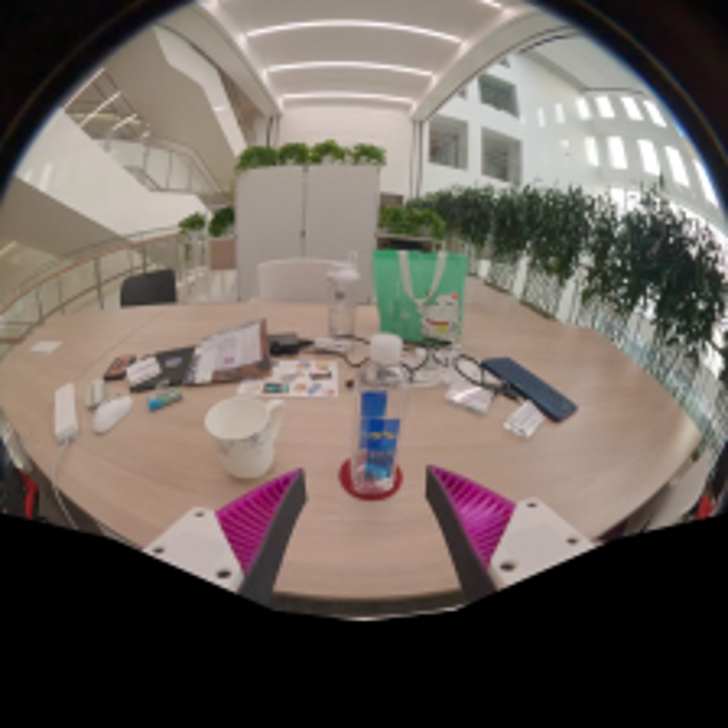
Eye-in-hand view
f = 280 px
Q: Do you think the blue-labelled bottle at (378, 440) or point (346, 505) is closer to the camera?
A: The blue-labelled bottle at (378, 440)
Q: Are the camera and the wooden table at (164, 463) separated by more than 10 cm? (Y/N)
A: Y
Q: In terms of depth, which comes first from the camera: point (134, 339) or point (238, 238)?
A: Point (134, 339)
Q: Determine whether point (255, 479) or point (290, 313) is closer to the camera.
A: Point (255, 479)
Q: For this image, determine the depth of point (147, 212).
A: Approximately 267 cm
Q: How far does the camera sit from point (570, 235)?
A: Approximately 208 cm
